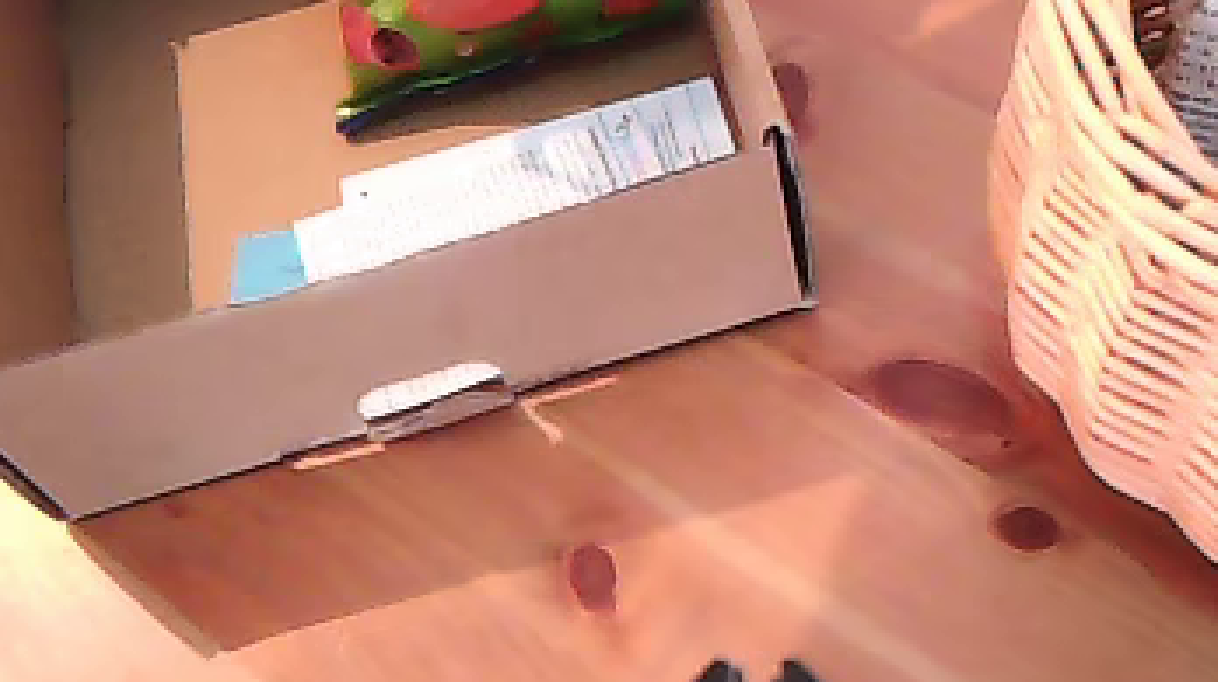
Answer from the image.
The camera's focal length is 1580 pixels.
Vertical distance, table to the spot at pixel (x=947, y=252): 0.0 inches
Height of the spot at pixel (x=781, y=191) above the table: 2.1 inches
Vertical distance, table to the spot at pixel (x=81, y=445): 1.3 inches
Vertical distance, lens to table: 13.0 inches
